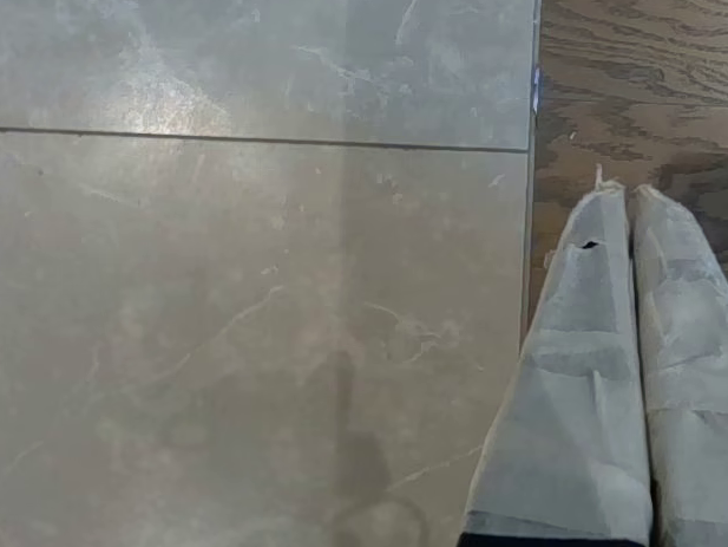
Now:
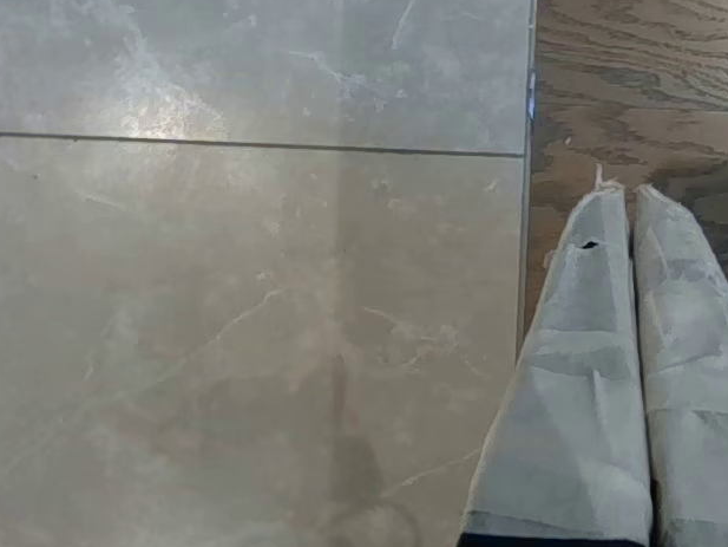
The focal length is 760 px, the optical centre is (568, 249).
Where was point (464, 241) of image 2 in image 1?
[468, 237]
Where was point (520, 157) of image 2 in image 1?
[524, 153]
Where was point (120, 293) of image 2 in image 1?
[125, 288]
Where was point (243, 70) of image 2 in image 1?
[247, 65]
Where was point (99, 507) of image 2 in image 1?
[105, 501]
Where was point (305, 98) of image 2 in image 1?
[308, 94]
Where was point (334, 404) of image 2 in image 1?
[338, 400]
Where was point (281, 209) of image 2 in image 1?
[285, 205]
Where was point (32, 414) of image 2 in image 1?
[38, 408]
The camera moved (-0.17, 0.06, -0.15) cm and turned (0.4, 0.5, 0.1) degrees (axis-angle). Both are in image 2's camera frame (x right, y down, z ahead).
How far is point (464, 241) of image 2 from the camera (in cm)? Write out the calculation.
In image 1: (468, 237)
Lens distortion: small
Without the rotation = (468, 237) rotated by (-0.4, -0.5, -0.1) degrees = (461, 242)
Parallax in x = 461 - 464 = -3 px, too small to triangulate
Depth ~ 57.0 cm
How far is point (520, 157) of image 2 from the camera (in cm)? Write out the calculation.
In image 1: (524, 153)
Lens distortion: small
Without the rotation = (524, 153) rotated by (-0.4, -0.5, -0.1) degrees = (517, 158)
Parallax in x = 517 - 520 = -3 px, too small to triangulate
Depth ~ 56.4 cm
